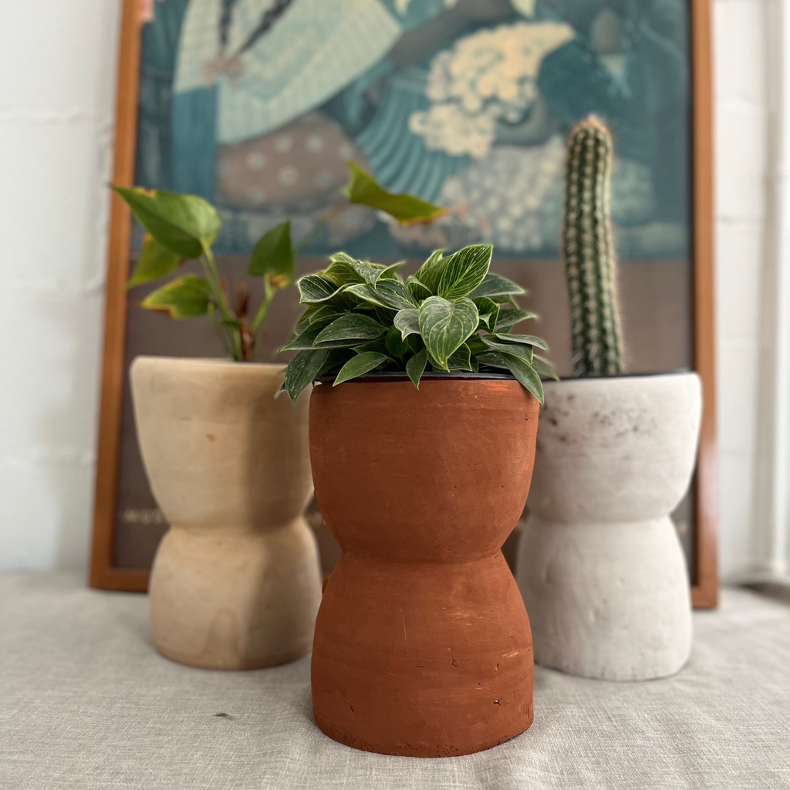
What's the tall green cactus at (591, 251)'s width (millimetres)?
Approximately 41 millimetres.
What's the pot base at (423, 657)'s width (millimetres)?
Approximately 144 millimetres.
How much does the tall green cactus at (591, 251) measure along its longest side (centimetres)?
Approximately 21.3 centimetres.
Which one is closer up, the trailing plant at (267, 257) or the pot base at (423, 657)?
The pot base.
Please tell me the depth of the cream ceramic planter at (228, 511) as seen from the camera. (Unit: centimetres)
Approximately 71.6 centimetres.
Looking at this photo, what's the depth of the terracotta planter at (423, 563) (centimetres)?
Approximately 60.1 centimetres.
